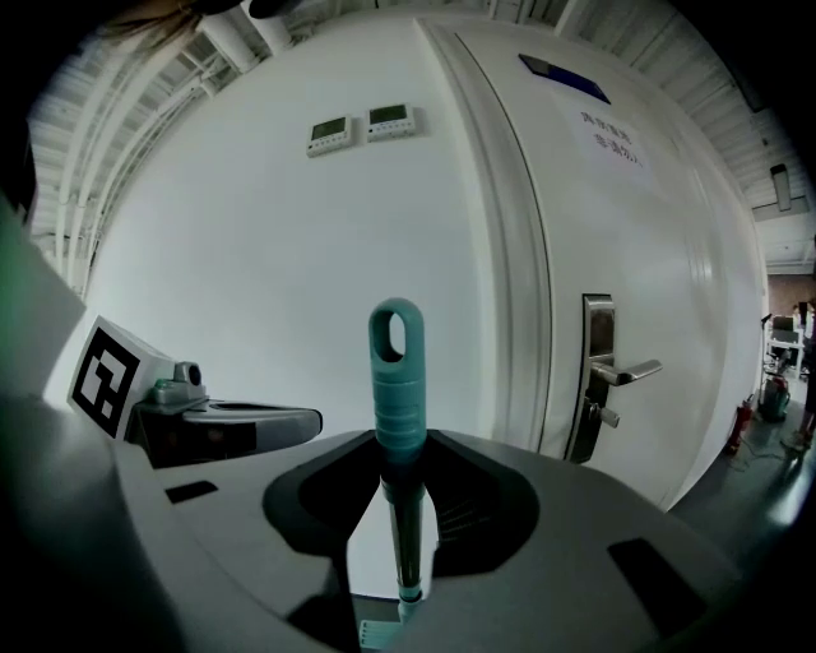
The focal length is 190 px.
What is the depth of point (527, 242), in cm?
24.6
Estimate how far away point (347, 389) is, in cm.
30.5
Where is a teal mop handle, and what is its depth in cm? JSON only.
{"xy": [398, 375], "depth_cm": 8.7}
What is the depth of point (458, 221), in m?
0.267
